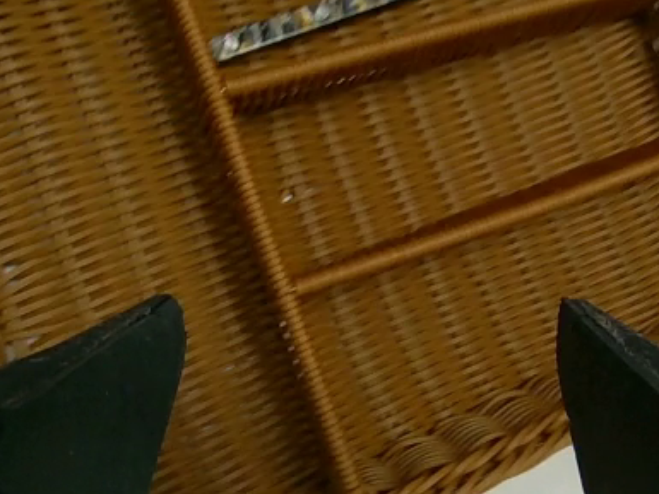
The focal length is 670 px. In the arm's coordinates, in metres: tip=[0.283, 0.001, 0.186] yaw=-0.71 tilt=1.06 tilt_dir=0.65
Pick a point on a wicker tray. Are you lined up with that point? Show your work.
Wicker tray: pixel (367, 209)
Spot straight below the gripper: (273, 319)
Offset right in the picture ~ 0.053 m
Offset up in the picture ~ 0.055 m
Picture right, in the arm's axes = (cos(yaw), sin(yaw)) = (cos(-0.71), sin(-0.71)) = (0.758, -0.652)
Picture up, in the arm's axes = (-sin(yaw), cos(yaw)) = (0.652, 0.758)
Move = offset right * picture right + offset up * picture up = 0.053 * (0.758, -0.652) + 0.055 * (0.652, 0.758) = (0.076, 0.007) m
New position = tip + move = (0.283, 0.001) + (0.076, 0.007) = (0.359, 0.008) m
Length of the move = sqrt(0.076**2 + 0.007**2) = 0.076 m
Lined up (within 0.02 m)? 0.076 >= 0.02, so no
